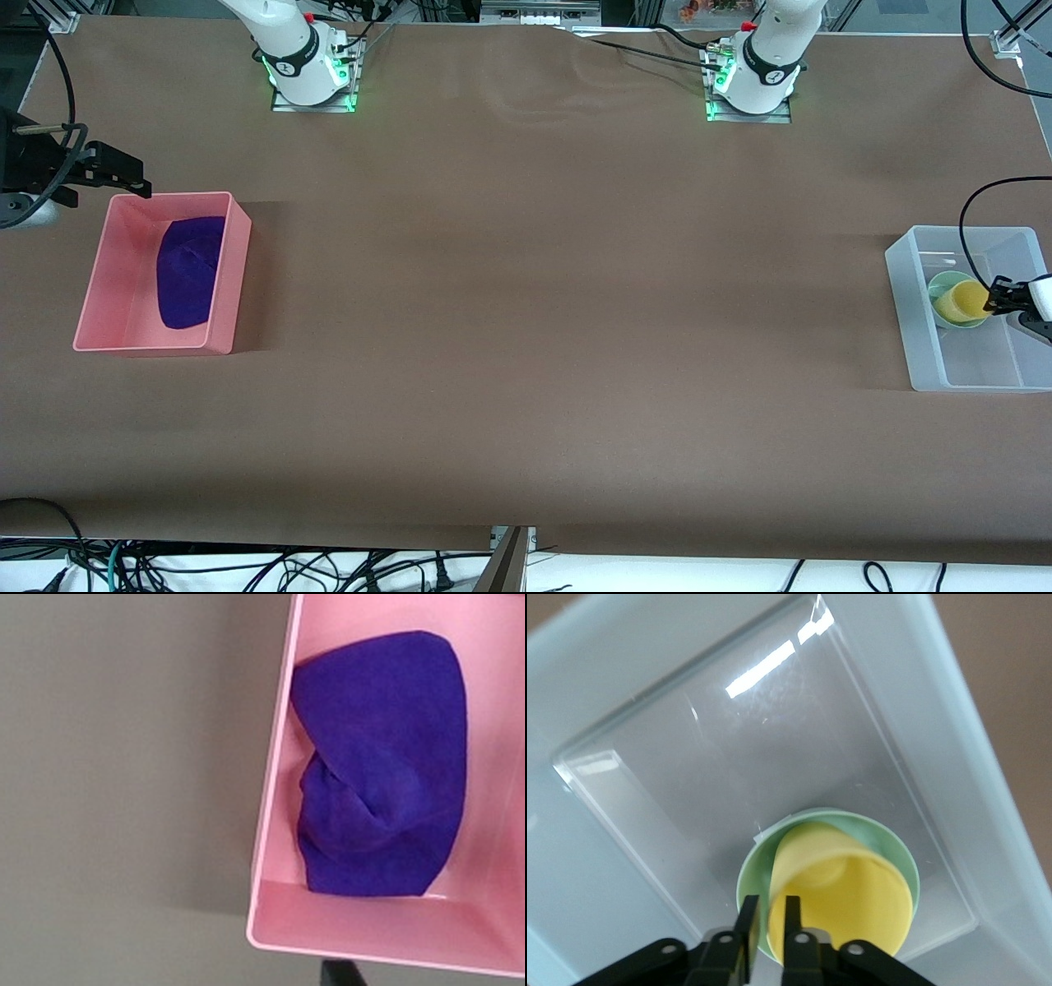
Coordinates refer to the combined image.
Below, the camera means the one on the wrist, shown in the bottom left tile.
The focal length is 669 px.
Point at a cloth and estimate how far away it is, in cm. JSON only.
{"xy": [388, 763], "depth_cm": 55.5}
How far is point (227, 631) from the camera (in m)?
0.571
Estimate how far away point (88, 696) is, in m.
0.590
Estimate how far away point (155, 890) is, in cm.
64.1
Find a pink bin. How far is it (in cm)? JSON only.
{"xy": [274, 746], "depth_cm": 52.0}
